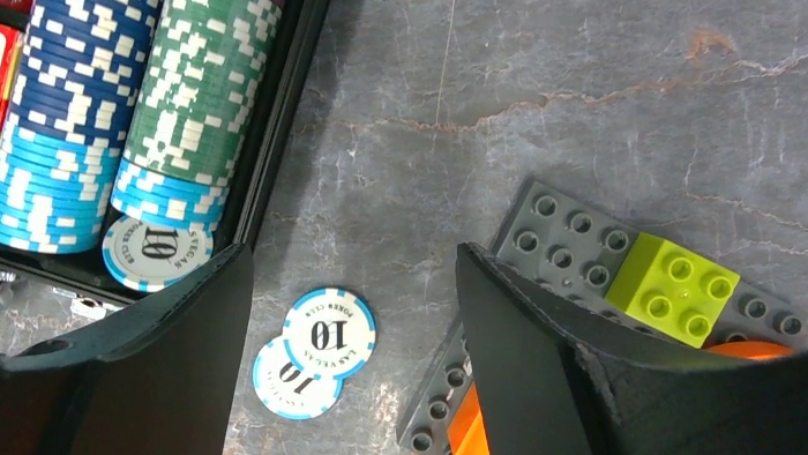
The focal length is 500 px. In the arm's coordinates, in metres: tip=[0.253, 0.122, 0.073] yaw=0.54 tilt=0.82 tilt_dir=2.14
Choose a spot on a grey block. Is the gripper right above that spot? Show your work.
Grey block: pixel (757, 318)
Where the gripper would land: (361, 225)
Offset right in the picture ≈ 0.161 m
Offset up in the picture ≈ -0.036 m
Picture right, in the arm's axes = (cos(yaw), sin(yaw)) = (cos(0.54), sin(0.54)) = (0.858, 0.514)
Picture up, in the arm's axes = (-sin(yaw), cos(yaw)) = (-0.514, 0.858)
Move = offset right × picture right + offset up × picture up = 0.161 × (0.858, 0.514) + (-0.036) × (-0.514, 0.858) = (0.157, 0.052) m
Goal = tip + move = (0.253, 0.122) + (0.157, 0.052) = (0.410, 0.174) m
Length of the move = √(0.157² + 0.052²) = 0.165 m
Lined up (within 0.02 m)? 0.165 ≥ 0.02, so no
